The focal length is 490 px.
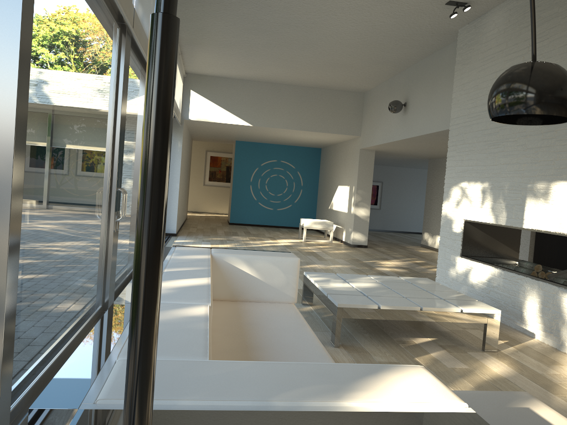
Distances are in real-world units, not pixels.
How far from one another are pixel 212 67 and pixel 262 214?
5.19 m

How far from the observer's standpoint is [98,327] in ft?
4.46

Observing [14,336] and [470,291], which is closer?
[14,336]

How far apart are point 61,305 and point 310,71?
6.58 metres

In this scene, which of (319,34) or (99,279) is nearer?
(99,279)

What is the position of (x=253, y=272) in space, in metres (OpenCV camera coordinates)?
(-0.18, 0.40, 2.93)

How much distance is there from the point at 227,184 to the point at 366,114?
8.02m

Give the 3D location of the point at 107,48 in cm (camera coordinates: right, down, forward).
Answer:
(-108, -97, 303)

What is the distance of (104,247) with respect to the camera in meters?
3.37

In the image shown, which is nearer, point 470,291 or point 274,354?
point 274,354

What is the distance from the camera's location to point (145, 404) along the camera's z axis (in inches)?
16.8

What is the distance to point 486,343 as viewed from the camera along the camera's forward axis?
3546 mm

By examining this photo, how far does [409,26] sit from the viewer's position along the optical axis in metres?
5.69

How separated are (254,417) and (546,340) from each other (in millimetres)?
3715

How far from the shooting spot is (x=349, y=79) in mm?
8589

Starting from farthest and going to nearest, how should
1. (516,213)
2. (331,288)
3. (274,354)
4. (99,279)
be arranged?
(516,213), (331,288), (99,279), (274,354)

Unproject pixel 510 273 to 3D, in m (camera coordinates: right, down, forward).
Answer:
(2.03, 0.60, 4.39)

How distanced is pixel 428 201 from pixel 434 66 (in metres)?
4.74

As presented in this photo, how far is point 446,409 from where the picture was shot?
1003mm

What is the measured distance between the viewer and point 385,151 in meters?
9.89

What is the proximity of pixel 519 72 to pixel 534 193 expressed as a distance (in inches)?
113

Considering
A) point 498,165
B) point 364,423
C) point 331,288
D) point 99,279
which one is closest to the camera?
point 364,423

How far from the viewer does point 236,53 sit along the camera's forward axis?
24.6 feet
